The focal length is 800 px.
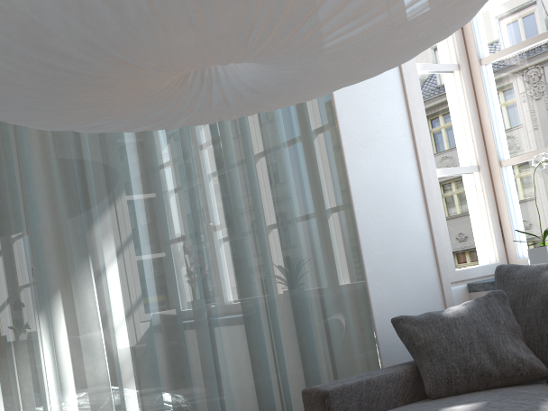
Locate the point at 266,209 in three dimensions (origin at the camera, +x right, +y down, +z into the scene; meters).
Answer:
(-0.03, 0.02, 3.36)

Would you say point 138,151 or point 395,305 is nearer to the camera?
point 138,151

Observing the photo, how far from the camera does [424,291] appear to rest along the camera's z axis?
12.4 feet

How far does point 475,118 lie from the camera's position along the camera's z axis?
421cm

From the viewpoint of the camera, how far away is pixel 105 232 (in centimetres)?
292

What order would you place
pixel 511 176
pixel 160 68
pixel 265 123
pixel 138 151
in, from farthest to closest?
pixel 511 176 > pixel 265 123 > pixel 138 151 > pixel 160 68

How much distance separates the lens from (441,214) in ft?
12.9

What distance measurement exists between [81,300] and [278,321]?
864 millimetres

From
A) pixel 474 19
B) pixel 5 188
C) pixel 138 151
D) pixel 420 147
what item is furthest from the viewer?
pixel 474 19

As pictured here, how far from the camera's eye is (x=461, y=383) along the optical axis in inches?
120

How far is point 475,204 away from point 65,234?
38.6 metres

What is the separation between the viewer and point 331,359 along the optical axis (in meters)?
3.42

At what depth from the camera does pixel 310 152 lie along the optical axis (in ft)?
11.7

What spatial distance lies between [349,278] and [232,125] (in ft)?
2.81

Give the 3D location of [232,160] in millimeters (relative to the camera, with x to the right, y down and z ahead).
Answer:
(-175, -184, 3306)

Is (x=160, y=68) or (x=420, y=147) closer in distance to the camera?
(x=160, y=68)

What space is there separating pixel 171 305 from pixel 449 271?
151cm

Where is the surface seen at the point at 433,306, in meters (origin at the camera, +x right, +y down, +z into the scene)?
(0.74, 0.48, 3.81)

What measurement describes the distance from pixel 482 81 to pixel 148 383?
7.78 feet

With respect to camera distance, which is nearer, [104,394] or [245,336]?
[104,394]

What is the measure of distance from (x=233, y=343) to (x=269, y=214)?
0.57 m

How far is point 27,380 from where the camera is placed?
105 inches

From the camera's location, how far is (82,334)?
2800mm
